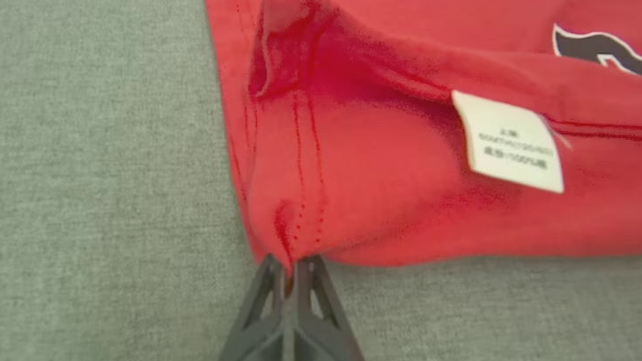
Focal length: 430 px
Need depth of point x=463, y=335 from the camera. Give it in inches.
Its depth is about 4.5 inches.
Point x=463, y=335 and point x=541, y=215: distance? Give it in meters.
My estimate is 0.044 meters.
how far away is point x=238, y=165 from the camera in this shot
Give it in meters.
It's about 0.131 meters away.
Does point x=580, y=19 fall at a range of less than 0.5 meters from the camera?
yes
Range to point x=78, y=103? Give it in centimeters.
Maybe 14.1 centimeters.
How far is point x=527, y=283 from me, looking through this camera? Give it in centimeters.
12.7 centimeters or so.
